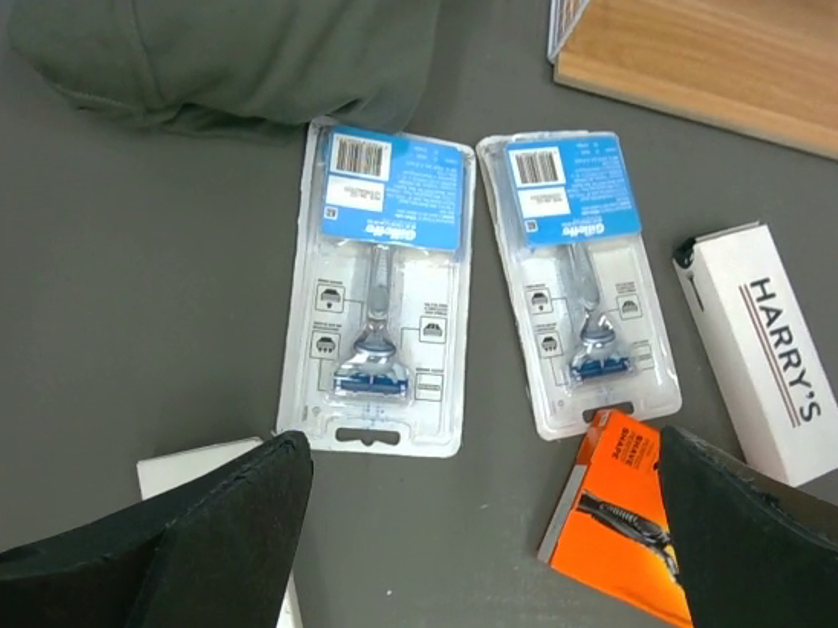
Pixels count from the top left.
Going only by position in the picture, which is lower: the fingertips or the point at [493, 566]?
the point at [493, 566]
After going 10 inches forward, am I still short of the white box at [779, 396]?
no
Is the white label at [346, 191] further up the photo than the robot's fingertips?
yes
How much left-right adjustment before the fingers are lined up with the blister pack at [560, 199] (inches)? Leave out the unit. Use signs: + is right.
1.9
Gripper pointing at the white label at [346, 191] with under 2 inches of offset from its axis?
no
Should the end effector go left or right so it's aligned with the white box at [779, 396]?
right
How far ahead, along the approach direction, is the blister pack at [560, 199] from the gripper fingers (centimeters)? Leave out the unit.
24.2
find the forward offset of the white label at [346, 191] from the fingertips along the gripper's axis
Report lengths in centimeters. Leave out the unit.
21.6
